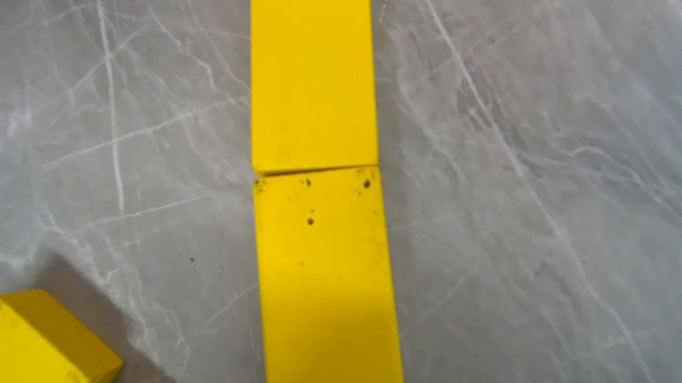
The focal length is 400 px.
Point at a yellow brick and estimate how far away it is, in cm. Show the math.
Pixel: (329, 325)
Edge pixels: (263, 326), (394, 312)
Size in pixels = √((394 - 263)² + (326 - 312)²) = 132 px
Real size ≈ 3.1 cm
Distance from the camera = focal length × real size / size in pixels = 400 × 3.1 / 132 = 9.4 cm
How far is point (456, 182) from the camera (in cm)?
10.7
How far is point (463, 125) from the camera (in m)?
0.110
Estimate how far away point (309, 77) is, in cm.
10.0
